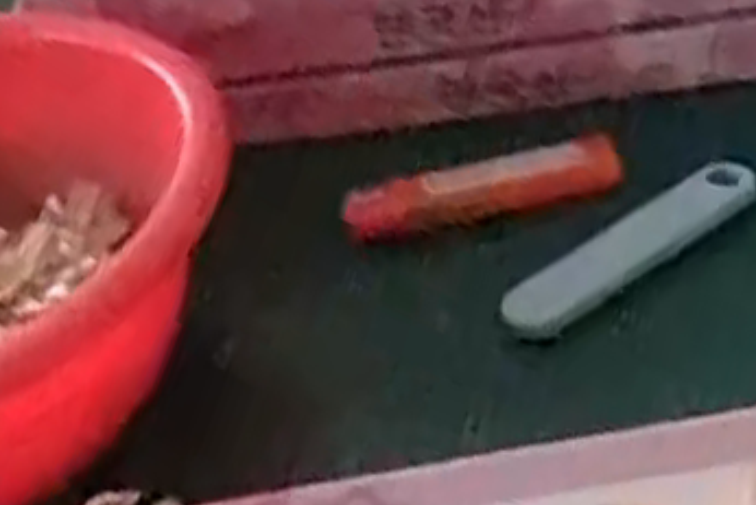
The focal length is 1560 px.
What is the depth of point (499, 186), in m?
0.462
